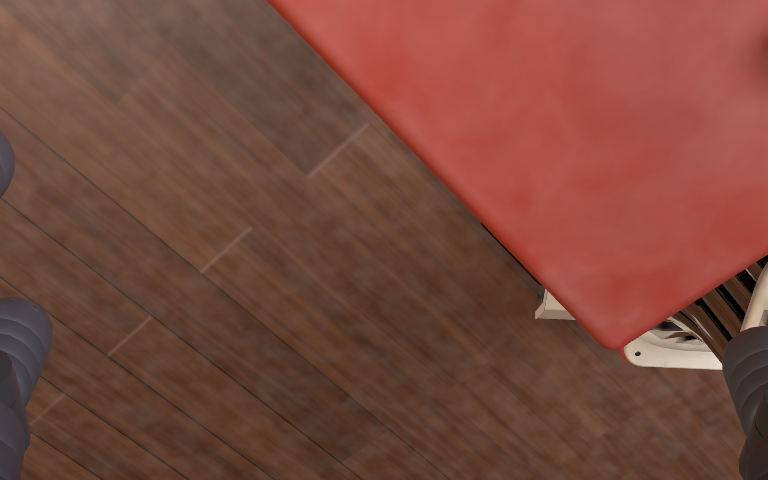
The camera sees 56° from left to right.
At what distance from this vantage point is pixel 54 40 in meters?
1.120

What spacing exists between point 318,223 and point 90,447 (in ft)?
2.410

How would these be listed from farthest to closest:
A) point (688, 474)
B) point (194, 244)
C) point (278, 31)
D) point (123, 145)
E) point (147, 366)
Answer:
point (688, 474), point (147, 366), point (194, 244), point (123, 145), point (278, 31)

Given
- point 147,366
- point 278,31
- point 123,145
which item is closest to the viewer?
point 278,31

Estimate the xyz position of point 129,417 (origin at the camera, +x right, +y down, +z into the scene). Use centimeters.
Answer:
(-51.9, 36.2, 148.4)

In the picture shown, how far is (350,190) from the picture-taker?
1229 millimetres

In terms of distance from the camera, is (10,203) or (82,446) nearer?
(10,203)

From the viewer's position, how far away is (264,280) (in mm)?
1318

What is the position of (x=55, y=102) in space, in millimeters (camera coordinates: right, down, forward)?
(-527, -221, 1167)

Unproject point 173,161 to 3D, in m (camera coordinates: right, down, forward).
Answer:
(-0.351, -0.131, 1.211)

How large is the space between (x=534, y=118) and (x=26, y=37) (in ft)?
3.281

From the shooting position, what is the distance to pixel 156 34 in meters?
1.111

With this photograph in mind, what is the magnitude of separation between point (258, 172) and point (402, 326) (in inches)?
15.53

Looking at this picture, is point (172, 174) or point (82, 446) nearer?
point (172, 174)

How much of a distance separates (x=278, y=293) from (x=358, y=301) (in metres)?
0.147

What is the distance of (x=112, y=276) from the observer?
1.322 m

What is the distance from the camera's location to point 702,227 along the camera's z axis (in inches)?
16.12

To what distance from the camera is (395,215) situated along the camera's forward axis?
1.249 meters

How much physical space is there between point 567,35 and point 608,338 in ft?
0.624

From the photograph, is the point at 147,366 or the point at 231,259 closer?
the point at 231,259

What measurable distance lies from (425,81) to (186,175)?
0.920 m

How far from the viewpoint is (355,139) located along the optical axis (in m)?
1.185

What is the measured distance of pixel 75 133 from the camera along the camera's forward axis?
1.192 m
